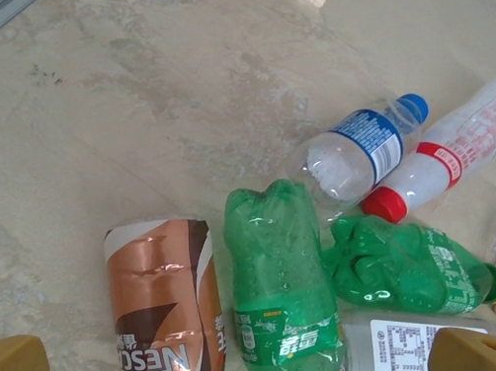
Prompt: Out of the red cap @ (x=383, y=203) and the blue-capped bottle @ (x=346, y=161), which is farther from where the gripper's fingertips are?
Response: The red cap

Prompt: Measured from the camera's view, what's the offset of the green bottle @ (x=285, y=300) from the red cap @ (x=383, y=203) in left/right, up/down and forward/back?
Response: Left by 8.7 cm / down by 5.4 cm / back by 8.2 cm

